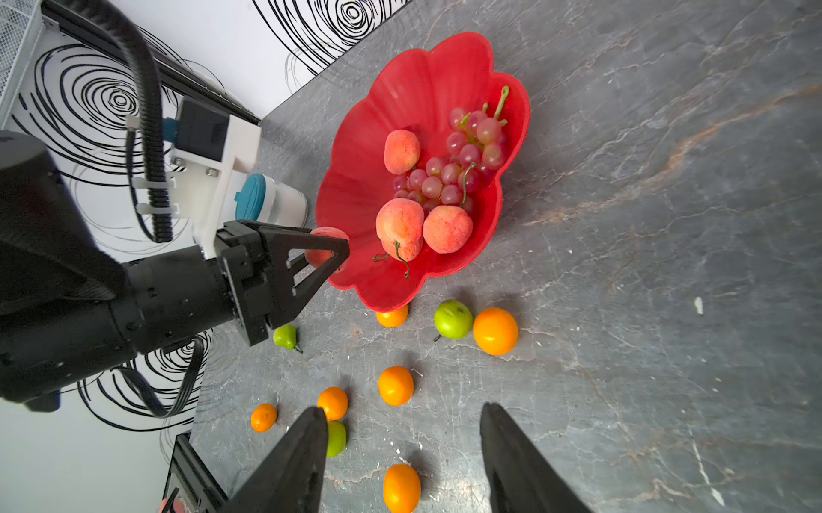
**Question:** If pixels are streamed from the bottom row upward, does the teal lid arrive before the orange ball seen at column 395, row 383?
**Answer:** No.

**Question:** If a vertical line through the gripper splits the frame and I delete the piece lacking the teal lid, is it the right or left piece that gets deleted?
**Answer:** Right.

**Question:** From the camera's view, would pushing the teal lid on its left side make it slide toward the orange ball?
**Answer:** Yes.

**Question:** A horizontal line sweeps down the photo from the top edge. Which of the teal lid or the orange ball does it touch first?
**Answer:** The teal lid.

